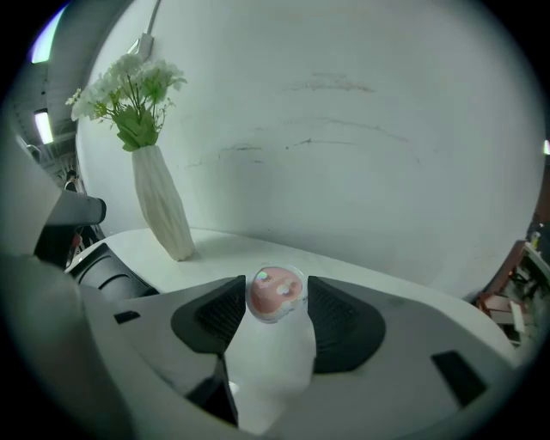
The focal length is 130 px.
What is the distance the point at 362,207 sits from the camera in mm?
202

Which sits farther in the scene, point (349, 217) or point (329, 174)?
point (349, 217)

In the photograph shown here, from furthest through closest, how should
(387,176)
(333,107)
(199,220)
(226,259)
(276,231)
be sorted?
(199,220)
(276,231)
(226,259)
(387,176)
(333,107)

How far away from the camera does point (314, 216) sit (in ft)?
0.761

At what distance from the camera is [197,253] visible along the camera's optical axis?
0.782 ft

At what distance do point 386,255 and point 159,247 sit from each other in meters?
0.535

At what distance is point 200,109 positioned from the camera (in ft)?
0.606

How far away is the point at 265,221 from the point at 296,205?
0.073 meters

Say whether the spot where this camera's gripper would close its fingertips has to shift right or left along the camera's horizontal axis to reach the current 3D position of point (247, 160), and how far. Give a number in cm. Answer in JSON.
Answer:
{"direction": "left", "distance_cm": 4.4}

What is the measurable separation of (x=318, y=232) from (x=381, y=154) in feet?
0.568

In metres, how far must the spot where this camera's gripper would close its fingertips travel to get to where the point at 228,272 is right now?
0.126

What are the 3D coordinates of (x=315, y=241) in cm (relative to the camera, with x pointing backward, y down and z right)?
(-25.2, 4.9, 7.8)

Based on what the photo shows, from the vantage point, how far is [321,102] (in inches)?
5.80

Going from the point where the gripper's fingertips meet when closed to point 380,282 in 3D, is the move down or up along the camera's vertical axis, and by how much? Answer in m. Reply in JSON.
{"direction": "down", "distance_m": 0.048}

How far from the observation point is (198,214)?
0.300 m

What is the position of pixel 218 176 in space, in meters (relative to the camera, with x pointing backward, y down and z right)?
(-0.241, -0.082, -0.117)

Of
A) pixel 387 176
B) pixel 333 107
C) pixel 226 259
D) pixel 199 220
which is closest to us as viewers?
pixel 333 107

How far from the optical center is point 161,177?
157 millimetres

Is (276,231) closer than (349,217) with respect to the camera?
No

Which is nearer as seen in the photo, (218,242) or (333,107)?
(333,107)

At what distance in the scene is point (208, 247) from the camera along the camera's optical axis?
0.846ft

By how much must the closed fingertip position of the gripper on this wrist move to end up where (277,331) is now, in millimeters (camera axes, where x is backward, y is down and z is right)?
(-14, 77, 7)

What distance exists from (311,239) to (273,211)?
0.093 meters

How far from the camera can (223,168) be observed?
0.231m

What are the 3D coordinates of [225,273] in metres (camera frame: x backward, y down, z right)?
(-0.198, 0.094, -0.085)

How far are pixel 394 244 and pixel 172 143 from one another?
0.536 meters

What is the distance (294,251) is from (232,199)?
16.0cm
